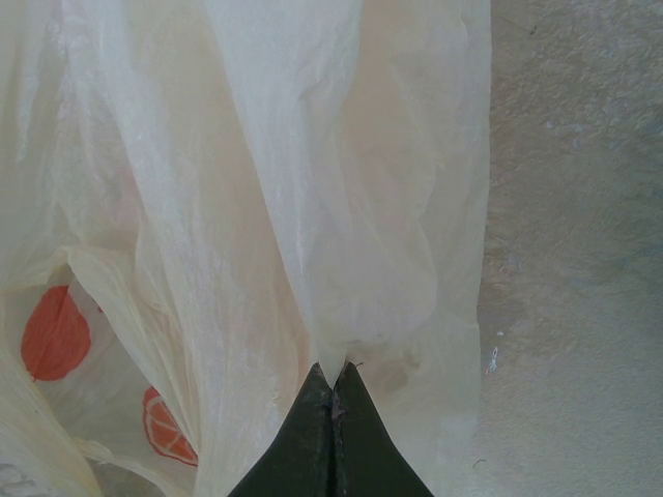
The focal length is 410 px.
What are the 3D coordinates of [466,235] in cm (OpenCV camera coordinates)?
(6.2, -0.5, 18.2)

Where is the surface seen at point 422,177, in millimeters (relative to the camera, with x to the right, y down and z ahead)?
(43, -32, 188)

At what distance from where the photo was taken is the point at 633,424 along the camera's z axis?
0.161 m

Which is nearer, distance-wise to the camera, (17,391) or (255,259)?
(255,259)

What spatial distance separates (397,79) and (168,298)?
0.158 metres

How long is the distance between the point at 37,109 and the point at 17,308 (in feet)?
0.400

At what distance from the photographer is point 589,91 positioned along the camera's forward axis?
0.561 feet

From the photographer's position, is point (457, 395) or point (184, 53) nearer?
point (457, 395)

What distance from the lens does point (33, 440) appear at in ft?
0.795

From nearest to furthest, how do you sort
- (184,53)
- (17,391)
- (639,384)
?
(639,384), (184,53), (17,391)

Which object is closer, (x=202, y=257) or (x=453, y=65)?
(x=453, y=65)

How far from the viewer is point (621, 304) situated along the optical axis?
0.538 feet

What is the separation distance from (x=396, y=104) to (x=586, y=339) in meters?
0.131

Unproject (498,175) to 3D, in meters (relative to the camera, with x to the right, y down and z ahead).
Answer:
(0.075, -0.031, 0.180)

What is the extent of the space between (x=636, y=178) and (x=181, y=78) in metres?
0.223

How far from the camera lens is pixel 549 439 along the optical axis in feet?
0.555

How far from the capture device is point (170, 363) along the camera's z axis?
0.215m

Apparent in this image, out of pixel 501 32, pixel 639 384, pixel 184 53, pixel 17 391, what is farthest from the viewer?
pixel 17 391

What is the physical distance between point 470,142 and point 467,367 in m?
0.100

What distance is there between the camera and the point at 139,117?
226 mm

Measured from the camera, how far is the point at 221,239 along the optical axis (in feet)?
0.678

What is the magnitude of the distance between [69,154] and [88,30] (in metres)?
0.073

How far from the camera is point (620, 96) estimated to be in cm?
16.8
